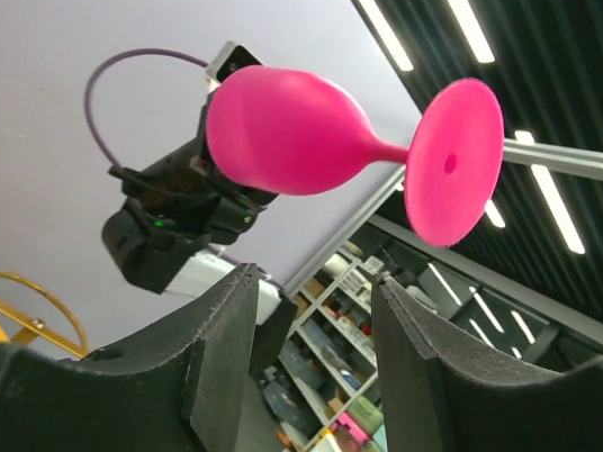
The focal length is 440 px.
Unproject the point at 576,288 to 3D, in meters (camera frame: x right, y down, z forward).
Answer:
(2.408, 0.546, 3.749)

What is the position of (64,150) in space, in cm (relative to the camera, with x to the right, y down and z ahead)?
(-38.9, -12.5, 72.6)

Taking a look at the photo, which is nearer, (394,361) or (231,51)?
(394,361)

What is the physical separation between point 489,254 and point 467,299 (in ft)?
1.989

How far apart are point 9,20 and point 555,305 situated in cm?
464.3

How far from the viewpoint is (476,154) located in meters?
0.202

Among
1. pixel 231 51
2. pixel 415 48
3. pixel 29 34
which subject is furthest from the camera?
pixel 415 48

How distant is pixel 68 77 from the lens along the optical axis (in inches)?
27.46

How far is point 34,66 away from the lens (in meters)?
0.677

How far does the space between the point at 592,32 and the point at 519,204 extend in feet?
6.013

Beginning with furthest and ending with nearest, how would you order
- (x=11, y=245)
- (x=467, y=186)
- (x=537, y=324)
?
(x=537, y=324) > (x=11, y=245) > (x=467, y=186)

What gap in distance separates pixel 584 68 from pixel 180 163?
2244 mm

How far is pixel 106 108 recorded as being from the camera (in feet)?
2.401

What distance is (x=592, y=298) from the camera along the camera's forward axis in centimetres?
365.2

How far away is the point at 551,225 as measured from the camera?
3.322 meters

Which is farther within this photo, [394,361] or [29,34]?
[29,34]

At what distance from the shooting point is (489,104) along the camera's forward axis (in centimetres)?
19.5

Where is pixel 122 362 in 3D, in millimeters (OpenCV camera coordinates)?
(-27, 21, 67)

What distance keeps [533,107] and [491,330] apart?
2777 millimetres

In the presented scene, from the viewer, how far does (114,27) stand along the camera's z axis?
0.701 meters

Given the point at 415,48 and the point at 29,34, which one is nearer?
the point at 29,34

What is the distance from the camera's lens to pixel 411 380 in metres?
0.086

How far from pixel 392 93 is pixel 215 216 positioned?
62.0 centimetres
